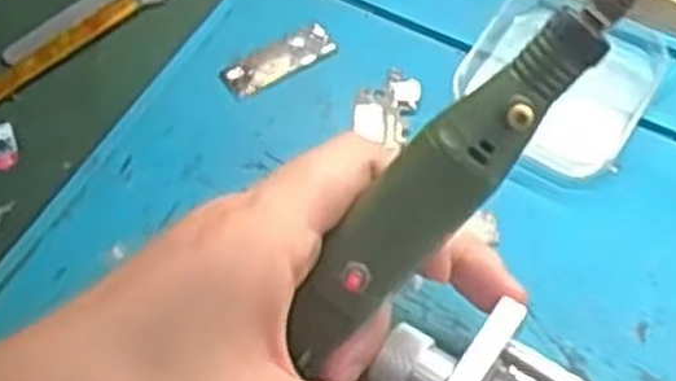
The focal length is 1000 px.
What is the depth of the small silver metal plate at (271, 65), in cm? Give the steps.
Opposite edges: (225, 87), (329, 33)
True span ≈ 4.3 cm
Span in the image = sqrt((329 - 225)^2 + (87 - 33)^2) = 117 px
Depth = focal length * true span / span in the image = 1000 * 4.3 / 117 = 36.8 cm
